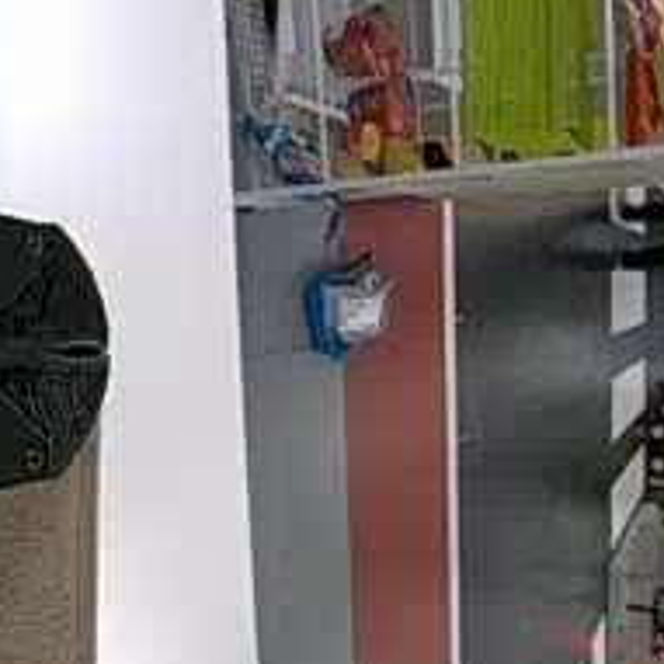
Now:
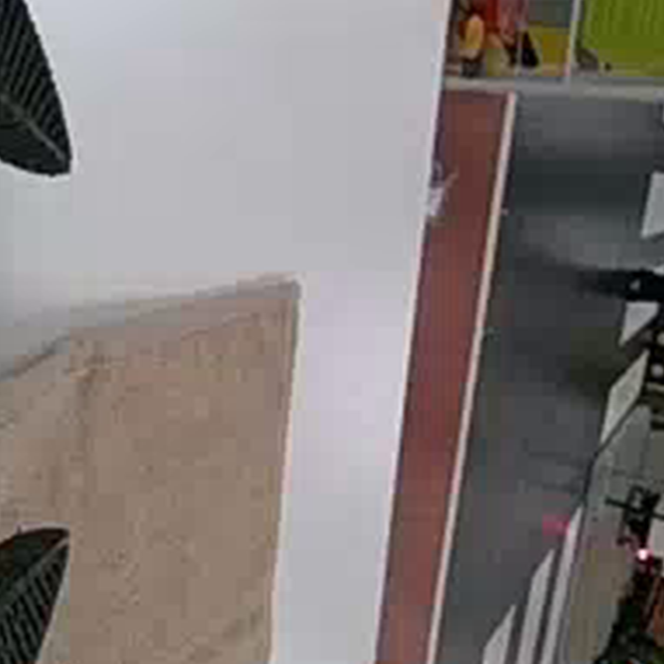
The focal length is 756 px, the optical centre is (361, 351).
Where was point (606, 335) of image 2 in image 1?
[594, 432]
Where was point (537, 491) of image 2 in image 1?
[549, 606]
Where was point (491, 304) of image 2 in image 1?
[462, 411]
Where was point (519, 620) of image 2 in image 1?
out of view
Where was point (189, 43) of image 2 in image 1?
out of view
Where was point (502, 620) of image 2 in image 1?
out of view
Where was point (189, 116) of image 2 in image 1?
out of view
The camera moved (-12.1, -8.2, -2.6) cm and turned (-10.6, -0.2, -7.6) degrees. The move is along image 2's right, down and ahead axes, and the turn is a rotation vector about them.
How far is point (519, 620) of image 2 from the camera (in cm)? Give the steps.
Match in image 1: out of view, so can't triangulate
Estimated depth ~ 517.9 cm
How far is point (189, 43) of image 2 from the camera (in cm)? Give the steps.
Match in image 1: out of view, so can't triangulate
Estimated depth ~ 31.1 cm
